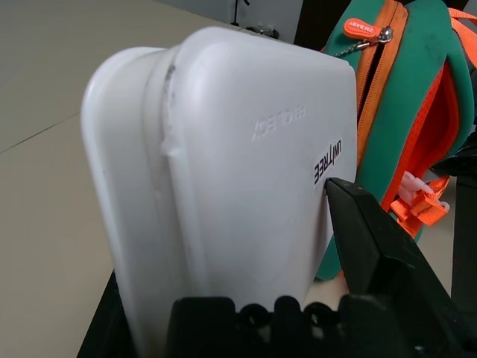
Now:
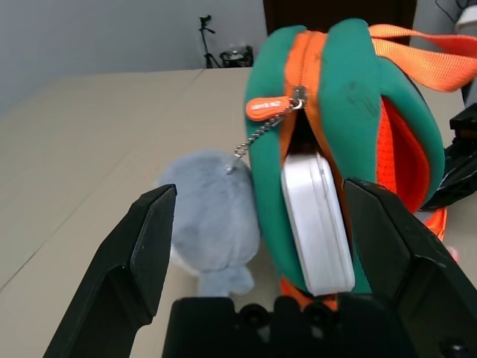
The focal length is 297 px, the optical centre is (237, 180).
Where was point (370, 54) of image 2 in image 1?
[449, 21]
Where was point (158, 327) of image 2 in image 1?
hidden
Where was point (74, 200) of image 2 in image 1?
hidden
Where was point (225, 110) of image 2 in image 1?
hidden
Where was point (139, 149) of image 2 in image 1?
hidden
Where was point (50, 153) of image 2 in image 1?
[79, 47]
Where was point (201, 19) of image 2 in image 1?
out of view
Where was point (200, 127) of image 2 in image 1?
hidden
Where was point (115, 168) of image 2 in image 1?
hidden
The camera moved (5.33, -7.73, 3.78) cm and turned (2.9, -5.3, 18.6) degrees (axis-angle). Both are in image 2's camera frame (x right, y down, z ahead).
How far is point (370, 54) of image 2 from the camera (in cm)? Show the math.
Match in image 1: (449, 21)
Lens distortion: small
Without the rotation = (449, 21) rotated by (-2.9, 5.3, -18.6) degrees = (422, -35)
Parallax in y = -35 − 54 = -89 px
Pixels from centre = -35 − 180 = -215 px
Depth = (focal length × move down − pixels from centre × move ahead) / parallax = (297 × (-7.73) − (-215) × 3.78) / (-89) = (-2295.81 − (-812.7)) / (-89) = -1483.11 / (-89) = 16.7 cm
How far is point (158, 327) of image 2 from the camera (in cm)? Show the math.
Match in image 1: hidden, so can't triangulate
Estimated depth ≈ 30.5 cm
